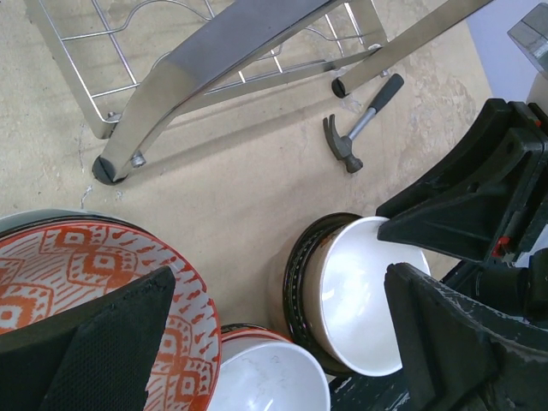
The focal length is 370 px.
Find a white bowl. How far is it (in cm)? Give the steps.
Position in the image: (343, 290)
Opposite edges: (340, 361), (383, 217)
Size in pixels = √((383 − 340)² + (361 − 217)²) = 150 px
Physical size ≈ 10.7 cm
Distance from the camera = focal length × physical size ÷ size in pixels = 370 × 10.7 ÷ 150 = 26.4 cm
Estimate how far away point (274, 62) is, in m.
0.373
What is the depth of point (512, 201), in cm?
22.9
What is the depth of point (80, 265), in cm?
18.4
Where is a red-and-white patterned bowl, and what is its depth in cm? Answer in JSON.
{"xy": [46, 259], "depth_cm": 16.8}
